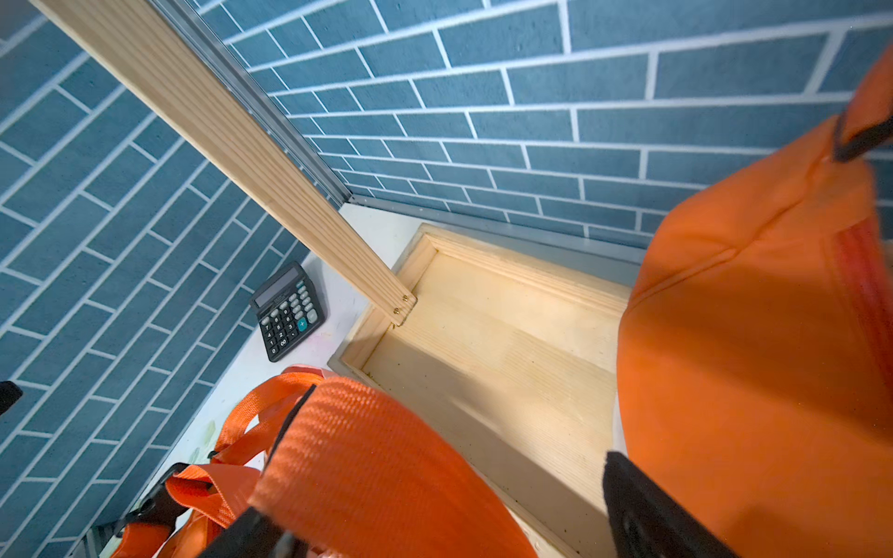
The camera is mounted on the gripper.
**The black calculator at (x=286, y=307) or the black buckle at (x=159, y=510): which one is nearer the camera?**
the black buckle

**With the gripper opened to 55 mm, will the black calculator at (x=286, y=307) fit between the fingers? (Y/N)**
N

